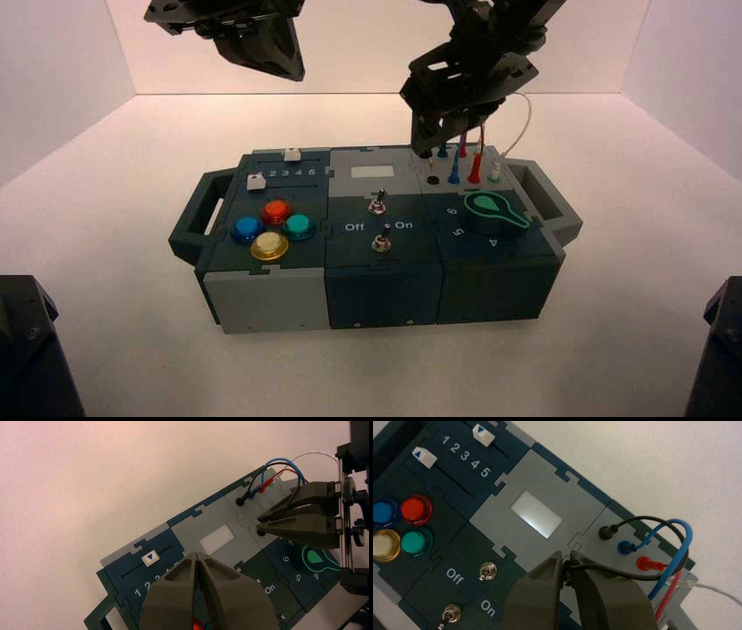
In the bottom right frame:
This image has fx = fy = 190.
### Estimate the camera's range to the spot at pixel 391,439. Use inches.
Depth: 8.0in.

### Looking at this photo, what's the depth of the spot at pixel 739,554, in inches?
Estimated at 9.9in.

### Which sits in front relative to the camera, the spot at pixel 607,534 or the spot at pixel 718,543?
The spot at pixel 607,534.

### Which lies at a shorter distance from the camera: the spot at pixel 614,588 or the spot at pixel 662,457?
The spot at pixel 614,588 is nearer.

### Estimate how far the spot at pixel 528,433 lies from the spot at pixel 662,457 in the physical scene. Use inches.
I get 8.2in.

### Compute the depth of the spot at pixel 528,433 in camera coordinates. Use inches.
I'd estimate 11.4in.

